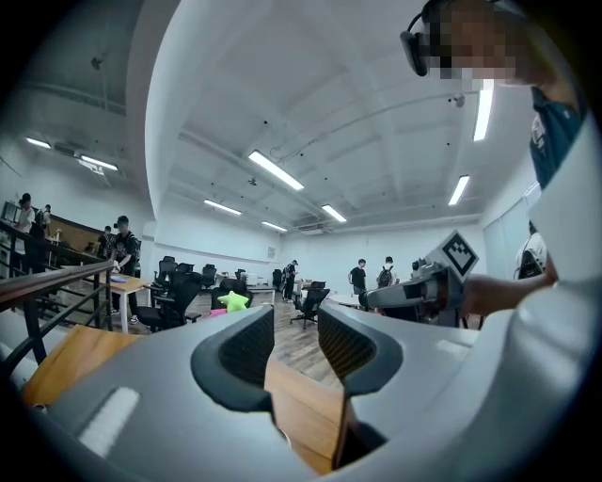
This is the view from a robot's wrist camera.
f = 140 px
**please estimate depth for point [306, 124]
Use a full sentence.**
The camera sees point [306, 124] at a depth of 7.2 feet.

**From this vantage point, how far off is point [414, 209]? Use a full sentence.**
In camera coordinates, point [414, 209] has a depth of 12.0 feet.

**How much is the distance from point [321, 123] to point [414, 209]? Use a full sentence.**
The distance separating point [321, 123] and point [414, 209] is roughly 12.5 feet.

**Which is nearer in depth, point [321, 123] or point [196, 303]? Use a full sentence.**
Comparing point [321, 123] with point [196, 303], the nearer to the camera is point [321, 123].

